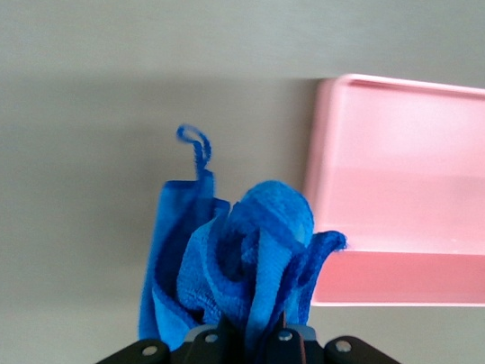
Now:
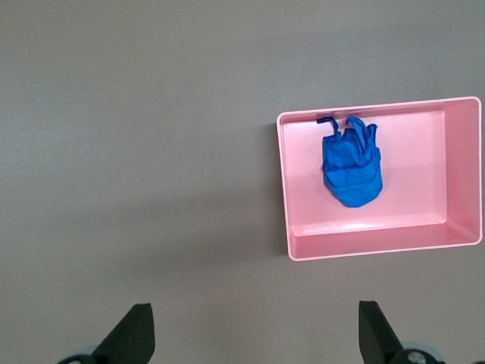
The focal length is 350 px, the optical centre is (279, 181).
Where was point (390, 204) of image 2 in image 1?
[442, 221]
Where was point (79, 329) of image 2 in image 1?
out of view
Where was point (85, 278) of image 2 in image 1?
out of view
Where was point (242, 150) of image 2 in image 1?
[251, 112]
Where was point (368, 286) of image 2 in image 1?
[384, 317]
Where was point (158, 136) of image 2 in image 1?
[107, 64]
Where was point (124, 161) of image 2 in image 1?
[40, 98]
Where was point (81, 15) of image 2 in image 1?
out of view
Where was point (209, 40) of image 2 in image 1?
out of view
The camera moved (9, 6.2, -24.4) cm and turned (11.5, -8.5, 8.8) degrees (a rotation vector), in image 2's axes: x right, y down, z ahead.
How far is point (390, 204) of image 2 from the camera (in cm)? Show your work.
Same point in image 1: (442, 221)
Lens distortion: small
Corrected for the turn = (442, 221) rotated by (-11.5, 8.5, -8.8) degrees = (529, 268)
Disparity in x = 529 − 390 = 139 px
Pixels from centre = 529 − 279 = 250 px
Depth = (focal length × move right − pixels from centre × move ahead) ÷ disparity = (350 × 9 − 250 × (-24.4)) ÷ 139 = (3150 − (-6100)) ÷ 139 = 9250 ÷ 139 = 66.5 cm
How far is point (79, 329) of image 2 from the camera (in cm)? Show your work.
Same point in image 1: out of view, so can't triangulate
Depth ≈ 69.3 cm
